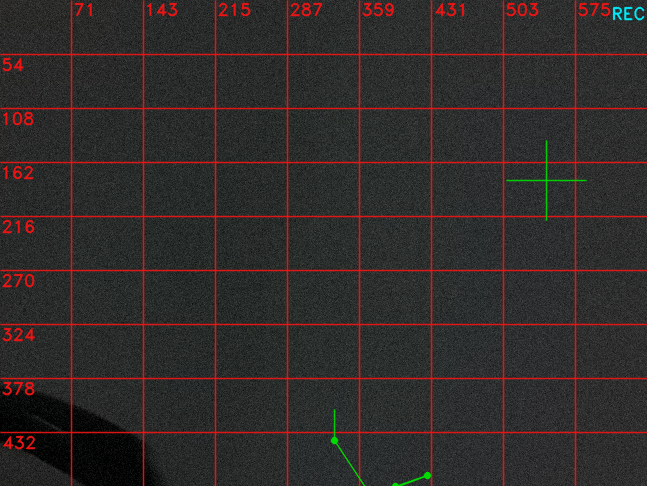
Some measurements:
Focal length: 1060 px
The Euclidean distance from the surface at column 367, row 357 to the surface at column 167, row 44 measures 19 centimetres.
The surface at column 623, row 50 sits 45 centimetres from the camera.
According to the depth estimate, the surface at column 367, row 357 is 51 centimetres from the camera.
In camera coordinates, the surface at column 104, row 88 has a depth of 55 centimetres.
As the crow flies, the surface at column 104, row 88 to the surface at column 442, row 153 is 18 centimetres.
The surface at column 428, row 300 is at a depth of 50 centimetres.
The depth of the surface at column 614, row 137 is 45 centimetres.
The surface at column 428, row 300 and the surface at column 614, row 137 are 11 centimetres apart.
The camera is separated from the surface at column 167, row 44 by 54 centimetres.
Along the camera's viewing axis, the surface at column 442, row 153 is 49 centimetres out.
